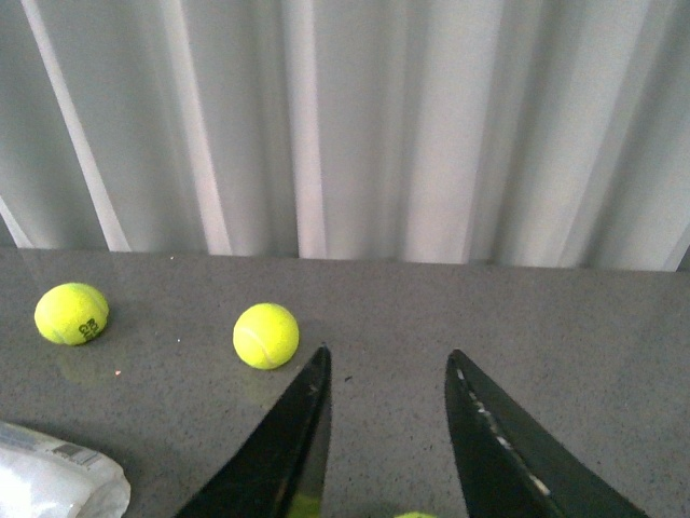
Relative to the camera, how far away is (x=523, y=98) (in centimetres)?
52.0

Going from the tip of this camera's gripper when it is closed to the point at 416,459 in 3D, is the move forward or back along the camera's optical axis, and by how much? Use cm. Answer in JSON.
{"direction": "forward", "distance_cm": 26.3}

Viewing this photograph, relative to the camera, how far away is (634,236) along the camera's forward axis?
0.607 metres

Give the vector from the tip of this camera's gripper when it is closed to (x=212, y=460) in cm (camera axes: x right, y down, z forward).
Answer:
(-12.0, 14.3, 26.1)

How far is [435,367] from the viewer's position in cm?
45.6

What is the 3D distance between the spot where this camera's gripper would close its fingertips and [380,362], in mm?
372

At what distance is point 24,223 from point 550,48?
740 millimetres

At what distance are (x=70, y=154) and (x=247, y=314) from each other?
1.271 feet

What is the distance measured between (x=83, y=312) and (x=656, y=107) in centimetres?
71.2

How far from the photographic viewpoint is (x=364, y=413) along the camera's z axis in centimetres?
40.4

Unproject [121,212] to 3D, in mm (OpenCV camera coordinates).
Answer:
(-317, -74, 605)

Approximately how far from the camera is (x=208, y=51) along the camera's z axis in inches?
18.83

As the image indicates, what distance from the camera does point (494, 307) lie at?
549 mm

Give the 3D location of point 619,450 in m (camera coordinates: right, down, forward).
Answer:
(0.242, 0.165, 0.376)

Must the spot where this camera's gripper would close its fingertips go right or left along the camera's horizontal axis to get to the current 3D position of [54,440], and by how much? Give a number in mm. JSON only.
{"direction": "left", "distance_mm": 214}

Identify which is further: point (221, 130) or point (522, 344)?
point (221, 130)

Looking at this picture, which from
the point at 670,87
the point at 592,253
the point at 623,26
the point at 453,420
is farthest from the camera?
the point at 592,253

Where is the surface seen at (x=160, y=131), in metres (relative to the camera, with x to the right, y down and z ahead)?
(-0.245, -0.176, 0.564)

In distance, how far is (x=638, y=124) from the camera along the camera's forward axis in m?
0.530

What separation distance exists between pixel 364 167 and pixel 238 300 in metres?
0.237

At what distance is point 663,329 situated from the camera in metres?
0.513

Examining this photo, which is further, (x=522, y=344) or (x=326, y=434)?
(x=522, y=344)

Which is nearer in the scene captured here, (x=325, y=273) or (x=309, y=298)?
(x=309, y=298)

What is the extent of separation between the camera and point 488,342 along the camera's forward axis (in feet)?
1.610

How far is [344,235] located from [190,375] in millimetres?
281

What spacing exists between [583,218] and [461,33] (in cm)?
30.2

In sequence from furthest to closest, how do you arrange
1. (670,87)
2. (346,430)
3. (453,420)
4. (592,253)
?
1. (592,253)
2. (670,87)
3. (346,430)
4. (453,420)
